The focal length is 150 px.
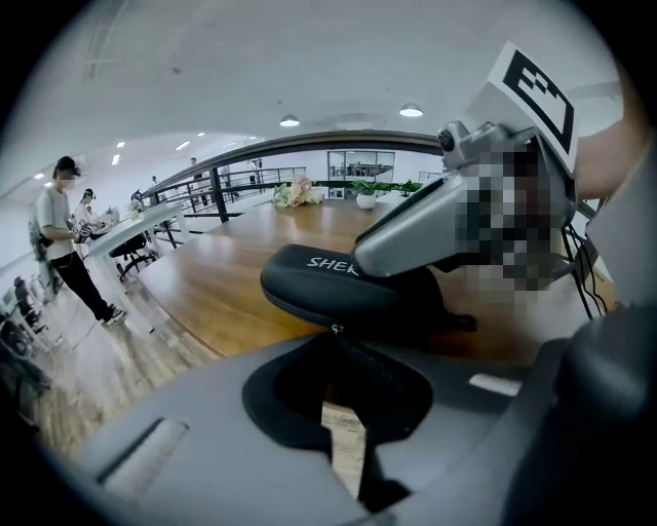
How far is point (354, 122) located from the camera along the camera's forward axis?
163.40 inches

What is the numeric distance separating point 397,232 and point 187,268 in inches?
12.09

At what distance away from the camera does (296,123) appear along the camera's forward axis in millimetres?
3079

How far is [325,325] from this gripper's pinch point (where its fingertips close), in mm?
16

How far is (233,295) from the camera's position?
6.40 inches

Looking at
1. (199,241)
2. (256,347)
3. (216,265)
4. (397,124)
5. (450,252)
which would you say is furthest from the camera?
(397,124)

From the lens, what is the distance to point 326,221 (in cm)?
36.9

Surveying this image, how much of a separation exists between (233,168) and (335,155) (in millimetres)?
3779

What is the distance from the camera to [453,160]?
0.296ft

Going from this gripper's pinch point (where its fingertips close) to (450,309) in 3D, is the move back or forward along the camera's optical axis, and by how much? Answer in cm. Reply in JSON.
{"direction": "forward", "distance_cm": 2.4}

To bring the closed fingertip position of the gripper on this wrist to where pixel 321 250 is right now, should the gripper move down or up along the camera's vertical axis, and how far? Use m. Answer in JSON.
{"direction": "up", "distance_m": 0.063}

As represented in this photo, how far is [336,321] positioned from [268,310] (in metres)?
0.074

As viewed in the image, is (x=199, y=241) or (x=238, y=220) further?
(x=238, y=220)

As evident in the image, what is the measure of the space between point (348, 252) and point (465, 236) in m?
0.184

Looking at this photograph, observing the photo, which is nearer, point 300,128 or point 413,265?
point 413,265

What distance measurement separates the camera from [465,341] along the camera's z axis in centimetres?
10.2

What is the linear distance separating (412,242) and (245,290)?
7.03 inches

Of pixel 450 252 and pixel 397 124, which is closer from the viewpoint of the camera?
pixel 450 252

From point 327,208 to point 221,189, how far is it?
0.910 metres

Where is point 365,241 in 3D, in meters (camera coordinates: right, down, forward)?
(0.021, -0.012, 0.092)

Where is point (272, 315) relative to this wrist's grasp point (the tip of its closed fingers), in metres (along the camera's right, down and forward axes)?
(-0.065, 0.000, 0.031)

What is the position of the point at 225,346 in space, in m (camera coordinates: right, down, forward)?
(-0.092, 0.075, 0.109)

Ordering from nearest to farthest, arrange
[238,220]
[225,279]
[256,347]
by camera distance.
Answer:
[256,347], [225,279], [238,220]

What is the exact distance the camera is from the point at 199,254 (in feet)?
0.804

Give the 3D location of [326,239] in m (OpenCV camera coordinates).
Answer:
(-0.008, -0.039, 0.282)

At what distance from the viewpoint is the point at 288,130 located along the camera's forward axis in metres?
4.269

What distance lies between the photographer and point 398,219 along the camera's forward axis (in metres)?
0.084
